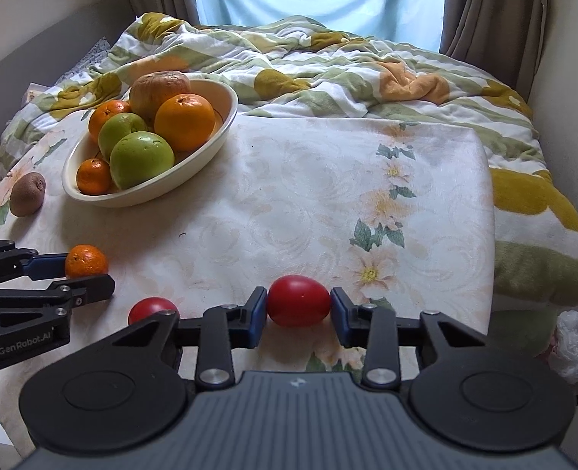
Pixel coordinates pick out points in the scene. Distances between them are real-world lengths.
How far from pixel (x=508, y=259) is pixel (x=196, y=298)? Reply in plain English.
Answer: The distance from pixel (x=196, y=298) to pixel (x=508, y=259) is 36.5 cm.
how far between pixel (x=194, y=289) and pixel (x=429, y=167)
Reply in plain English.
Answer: From pixel (x=194, y=289) to pixel (x=429, y=167) it is 21.0 cm.
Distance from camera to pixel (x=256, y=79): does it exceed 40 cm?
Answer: Yes
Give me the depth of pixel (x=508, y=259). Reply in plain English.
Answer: From where the picture was taken, pixel (x=508, y=259) is about 29.0 cm away.
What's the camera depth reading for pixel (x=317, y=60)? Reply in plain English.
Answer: Pixel (x=317, y=60) appears at a camera distance of 78.3 cm.
